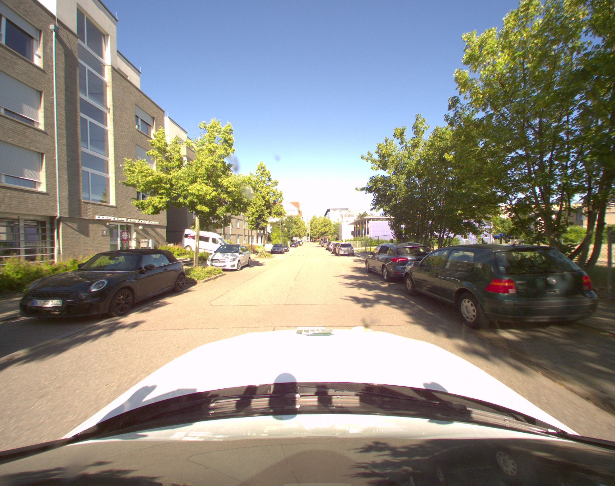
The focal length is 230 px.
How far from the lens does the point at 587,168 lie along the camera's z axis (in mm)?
5861

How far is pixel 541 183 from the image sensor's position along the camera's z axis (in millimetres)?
7196

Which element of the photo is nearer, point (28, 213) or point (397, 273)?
point (397, 273)

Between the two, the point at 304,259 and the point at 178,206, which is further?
the point at 304,259

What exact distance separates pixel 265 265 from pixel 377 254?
9342mm

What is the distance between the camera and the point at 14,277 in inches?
268

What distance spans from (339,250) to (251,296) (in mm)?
18844

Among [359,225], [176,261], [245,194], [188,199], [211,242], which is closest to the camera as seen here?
[176,261]

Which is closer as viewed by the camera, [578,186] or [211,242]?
[578,186]

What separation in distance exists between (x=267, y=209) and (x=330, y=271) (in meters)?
14.6

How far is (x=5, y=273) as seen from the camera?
6667 millimetres

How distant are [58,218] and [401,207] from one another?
62.4 feet

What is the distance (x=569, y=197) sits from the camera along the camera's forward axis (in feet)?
24.5

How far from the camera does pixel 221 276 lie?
1120 cm

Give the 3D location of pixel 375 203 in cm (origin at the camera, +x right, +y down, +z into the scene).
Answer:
(500, -294, 1799)

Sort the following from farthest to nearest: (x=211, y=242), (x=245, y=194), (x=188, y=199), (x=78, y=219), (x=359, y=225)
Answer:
(x=359, y=225) → (x=211, y=242) → (x=78, y=219) → (x=245, y=194) → (x=188, y=199)

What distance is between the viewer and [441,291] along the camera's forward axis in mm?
4931

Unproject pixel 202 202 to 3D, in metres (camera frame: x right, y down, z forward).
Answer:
(-4.82, -1.70, 10.12)

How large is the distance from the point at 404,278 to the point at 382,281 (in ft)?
6.71

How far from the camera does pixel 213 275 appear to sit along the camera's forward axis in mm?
10855

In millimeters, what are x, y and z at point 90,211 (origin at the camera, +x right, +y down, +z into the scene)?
(-12565, -1708, 13087)

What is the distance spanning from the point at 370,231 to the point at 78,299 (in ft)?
177

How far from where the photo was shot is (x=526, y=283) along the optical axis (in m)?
3.52
